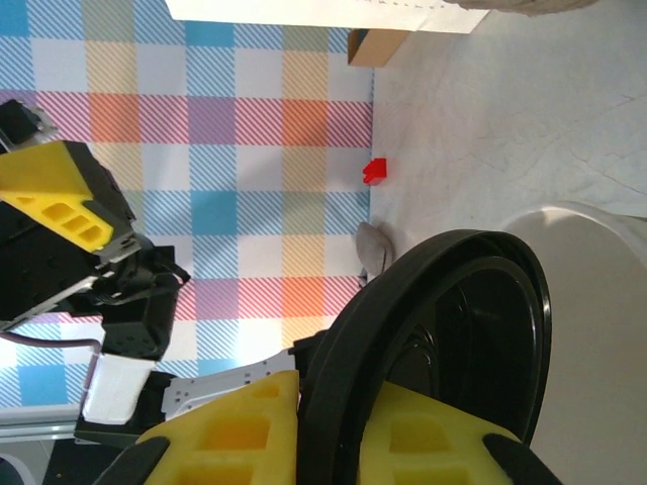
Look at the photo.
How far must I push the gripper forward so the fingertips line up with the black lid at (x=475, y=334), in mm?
52 mm.
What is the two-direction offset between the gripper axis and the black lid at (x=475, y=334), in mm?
58 mm right, 25 mm down.
